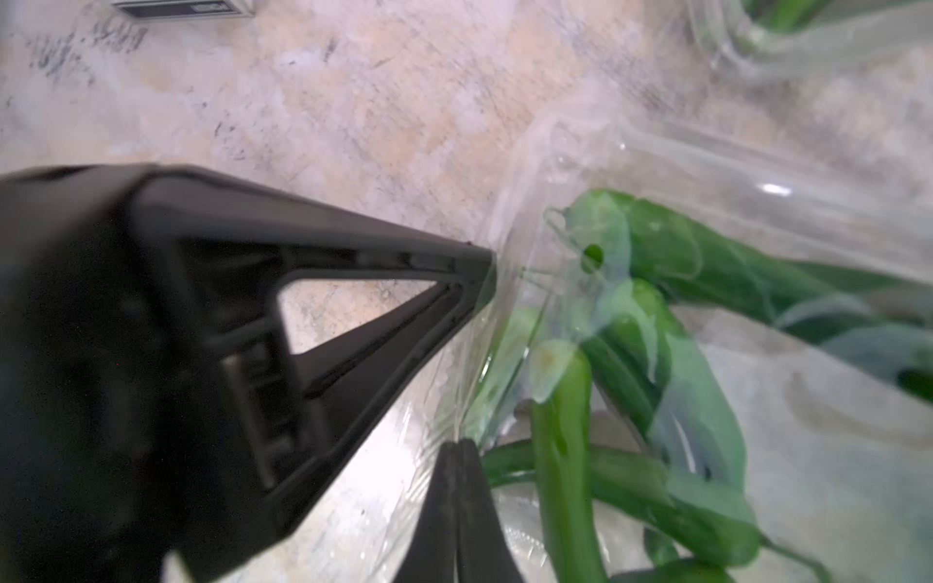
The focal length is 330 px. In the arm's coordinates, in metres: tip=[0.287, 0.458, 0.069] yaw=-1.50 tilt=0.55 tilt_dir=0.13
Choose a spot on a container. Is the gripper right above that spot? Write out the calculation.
Container: pixel (782, 440)
Where the gripper would land: (461, 407)
Error right in the image ≈ 0.145 m
Error up in the image ≈ -0.011 m
Image right, in the arm's axes = (cos(yaw), sin(yaw)) = (cos(-1.50), sin(-1.50)) = (0.071, -0.997)
Image up, in the arm's axes = (-sin(yaw), cos(yaw)) = (0.997, 0.071)
Move = error right · image right + error up · image up = 0.145 · (0.071, -0.997) + (-0.011) · (0.997, 0.071) = (-0.001, -0.145) m
New position = tip + move = (0.287, 0.458) + (-0.001, -0.145) = (0.286, 0.313) m
Distance to move = √((-0.001)² + (-0.145)²) = 0.145 m
Lined up (within 0.02 m)? 0.145 ≥ 0.02, so no
